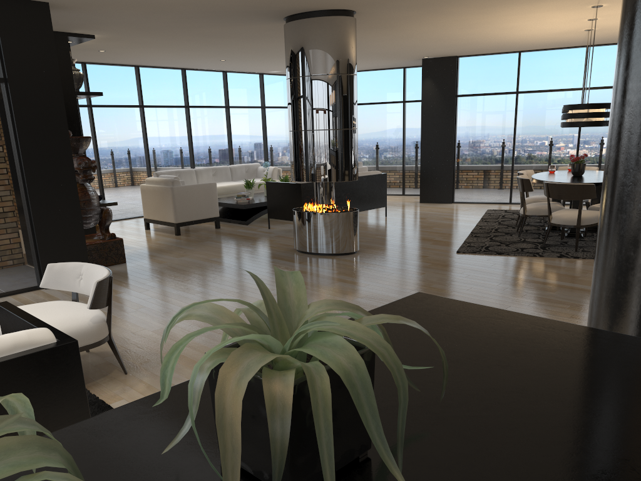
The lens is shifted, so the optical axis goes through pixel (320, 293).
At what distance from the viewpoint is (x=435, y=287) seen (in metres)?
5.28

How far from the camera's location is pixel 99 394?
331 centimetres

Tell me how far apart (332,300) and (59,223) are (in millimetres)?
5738

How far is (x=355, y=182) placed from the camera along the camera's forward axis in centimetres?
893

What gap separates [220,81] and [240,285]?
7365 millimetres

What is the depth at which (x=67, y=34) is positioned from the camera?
6764 mm

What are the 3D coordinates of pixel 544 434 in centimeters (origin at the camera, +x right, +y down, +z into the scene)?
(30, 19, 74)

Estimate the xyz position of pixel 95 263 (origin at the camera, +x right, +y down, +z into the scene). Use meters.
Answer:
(-2.65, -0.35, 6.51)

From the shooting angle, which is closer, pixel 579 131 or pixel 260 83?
pixel 579 131

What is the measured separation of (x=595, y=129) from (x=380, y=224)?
14.4 feet

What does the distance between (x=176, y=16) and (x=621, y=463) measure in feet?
21.7

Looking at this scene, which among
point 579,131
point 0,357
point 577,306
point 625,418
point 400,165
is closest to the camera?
point 625,418

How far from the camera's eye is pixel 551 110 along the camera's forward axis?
10005 mm

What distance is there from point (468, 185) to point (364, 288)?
6459 millimetres

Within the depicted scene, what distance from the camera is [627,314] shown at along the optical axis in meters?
1.96

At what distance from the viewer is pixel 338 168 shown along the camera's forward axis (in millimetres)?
6471

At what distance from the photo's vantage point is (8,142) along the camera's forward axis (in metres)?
5.32

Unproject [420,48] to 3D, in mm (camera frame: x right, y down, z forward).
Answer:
(1669, -4068, 9181)

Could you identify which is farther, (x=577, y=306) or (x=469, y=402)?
(x=577, y=306)

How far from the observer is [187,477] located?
2.22 ft

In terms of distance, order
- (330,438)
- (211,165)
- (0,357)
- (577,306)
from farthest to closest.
(211,165) > (577,306) > (0,357) > (330,438)

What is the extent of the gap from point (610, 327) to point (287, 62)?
214 inches

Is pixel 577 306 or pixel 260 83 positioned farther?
pixel 260 83
